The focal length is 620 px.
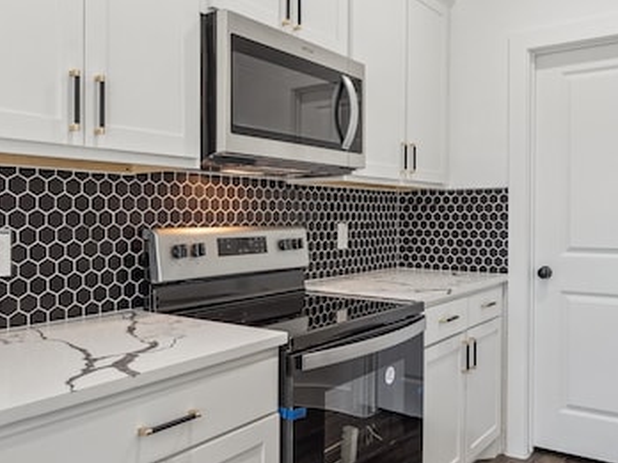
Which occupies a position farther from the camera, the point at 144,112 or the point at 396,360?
the point at 396,360

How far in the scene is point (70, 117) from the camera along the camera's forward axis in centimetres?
146

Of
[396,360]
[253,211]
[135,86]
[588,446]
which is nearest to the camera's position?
[135,86]

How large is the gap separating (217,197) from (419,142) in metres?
1.14

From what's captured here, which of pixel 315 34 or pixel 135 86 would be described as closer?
pixel 135 86

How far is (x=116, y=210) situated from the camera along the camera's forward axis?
190 cm

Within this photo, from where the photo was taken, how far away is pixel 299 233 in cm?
248

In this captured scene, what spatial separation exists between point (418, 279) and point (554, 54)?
1.29m

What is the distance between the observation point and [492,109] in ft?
10.1

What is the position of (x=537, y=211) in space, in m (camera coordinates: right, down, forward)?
(1.13, -0.10, 3.00)

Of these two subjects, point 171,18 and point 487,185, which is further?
point 487,185

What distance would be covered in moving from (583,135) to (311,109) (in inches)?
58.9

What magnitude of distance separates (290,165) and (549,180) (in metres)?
1.52

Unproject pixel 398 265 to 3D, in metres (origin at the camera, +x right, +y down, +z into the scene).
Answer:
(0.51, 0.19, 3.47)

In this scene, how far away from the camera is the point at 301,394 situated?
1586 millimetres

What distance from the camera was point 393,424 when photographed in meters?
1.99

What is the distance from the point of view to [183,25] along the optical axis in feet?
5.65

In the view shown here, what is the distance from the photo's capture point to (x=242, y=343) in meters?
1.45

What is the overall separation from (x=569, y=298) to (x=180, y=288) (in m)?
1.93

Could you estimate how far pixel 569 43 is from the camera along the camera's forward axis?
2.85 metres

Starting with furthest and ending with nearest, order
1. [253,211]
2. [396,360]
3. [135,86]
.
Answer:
[253,211] → [396,360] → [135,86]

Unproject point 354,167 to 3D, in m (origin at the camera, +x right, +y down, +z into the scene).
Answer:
(0.17, -0.24, 2.33)

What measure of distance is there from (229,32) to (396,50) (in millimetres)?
1186
